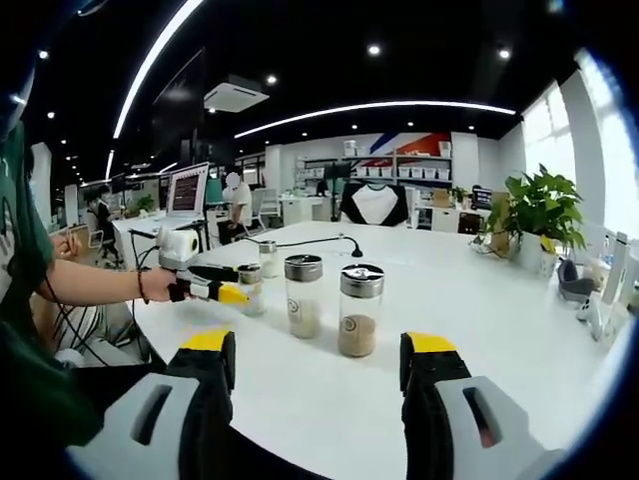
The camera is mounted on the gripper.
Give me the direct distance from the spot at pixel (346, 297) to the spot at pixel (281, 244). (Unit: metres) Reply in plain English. Close to 0.63 m.
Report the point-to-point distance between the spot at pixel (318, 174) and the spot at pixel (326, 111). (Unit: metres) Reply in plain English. It's about 2.11 m.
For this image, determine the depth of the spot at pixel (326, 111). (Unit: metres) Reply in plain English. Roughly 3.71 m.
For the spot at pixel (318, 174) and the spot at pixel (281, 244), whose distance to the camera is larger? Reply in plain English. The spot at pixel (318, 174).
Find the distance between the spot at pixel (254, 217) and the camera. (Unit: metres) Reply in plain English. The spot at pixel (254, 217) sits about 2.71 m away.
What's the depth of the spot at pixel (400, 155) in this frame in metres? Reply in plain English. About 4.60 m from the camera.
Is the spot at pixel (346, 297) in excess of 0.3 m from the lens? Nope.
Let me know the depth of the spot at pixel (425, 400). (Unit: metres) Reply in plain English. Roughly 0.05 m from the viewpoint.
